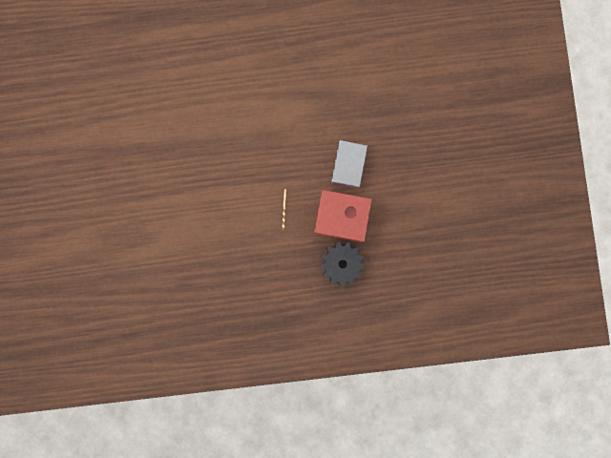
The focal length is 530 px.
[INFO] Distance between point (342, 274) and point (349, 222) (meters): 0.068
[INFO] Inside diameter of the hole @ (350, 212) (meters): 0.015
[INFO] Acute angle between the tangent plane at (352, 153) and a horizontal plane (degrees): 0
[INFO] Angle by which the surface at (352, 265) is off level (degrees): 1
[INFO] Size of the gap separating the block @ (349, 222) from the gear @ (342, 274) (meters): 0.004
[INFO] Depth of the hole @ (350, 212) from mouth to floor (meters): 0.008
